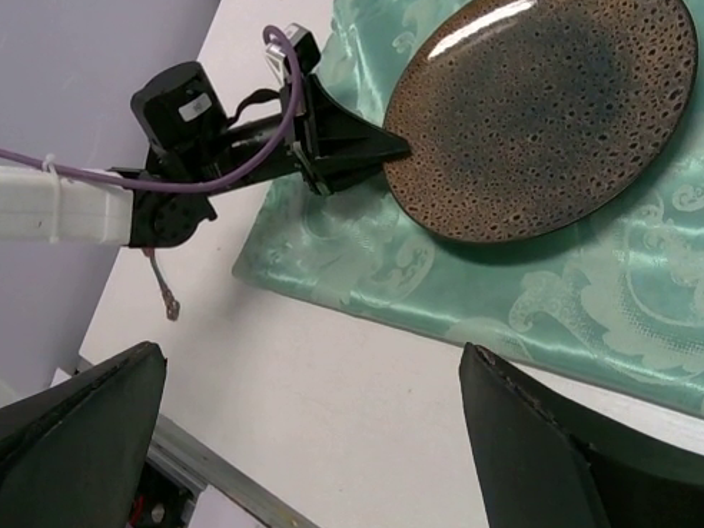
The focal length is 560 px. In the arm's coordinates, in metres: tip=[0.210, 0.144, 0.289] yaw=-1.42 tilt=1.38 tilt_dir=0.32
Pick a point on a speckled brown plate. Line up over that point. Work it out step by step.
Speckled brown plate: pixel (543, 100)
Where the gripper would land: (609, 465)
Gap right in the picture ≈ 0.005 m (measured in the arm's xy plane; from this camera angle, the point appears left of the landing spot)
Gap up in the picture ≈ 0.277 m
Picture right, in the arm's axes = (cos(yaw), sin(yaw)) = (cos(-1.42), sin(-1.42)) = (0.150, -0.989)
Picture up, in the arm's axes = (-sin(yaw), cos(yaw)) = (0.989, 0.150)
Move = gap right * picture right + gap up * picture up = 0.005 * (0.150, -0.989) + 0.277 * (0.989, 0.150) = (0.275, 0.037) m
Goal = tip + move = (0.210, 0.144) + (0.275, 0.037) = (0.485, 0.181) m
Distance to move = sqrt(0.275^2 + 0.037^2) = 0.277 m
Already lined up (within 0.02 m)? 0.277 >= 0.02, so no
